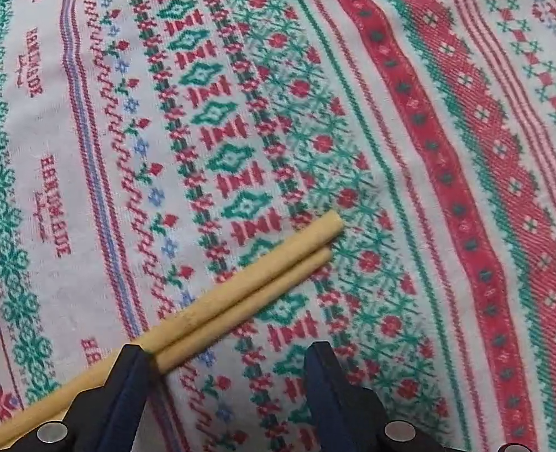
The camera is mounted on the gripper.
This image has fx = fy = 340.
What distance is there between the point at column 26, row 138 and the point at column 382, row 199 in millimeters? Roughly is fine. Answer in a sentence.
I'd say 123 millimeters.
how far away is the point at column 382, row 199 from the camera in this shot
Measure in millimeters. Roughly is fine. Tell me briefly.
Around 109 millimeters.
What's the distance from my viewpoint to the point at column 16, row 73 in millimeters? Roughly is fine. Answer in a sentence.
It's 109 millimeters away.
Give me the range from the camera to the point at column 525, row 368. Measure in millimeters. Roughly is fine. Tell me briefly.
Approximately 101 millimeters.
What's the as-the-crow-flies distance from the point at column 33, row 267 to the point at column 462, row 209 in millimeters? Roughly is fine. Tell me briefly.
Roughly 140 millimeters in a straight line.
Guess how far the point at column 428, row 95 is from the lens. Measure in millimeters. Roughly is fine. Answer in a sentence.
The point at column 428, row 95 sits about 114 millimeters away.
Is the gap between the camera and the point at column 26, row 138 smaller than 60 millimeters? Reply YES or NO.
NO
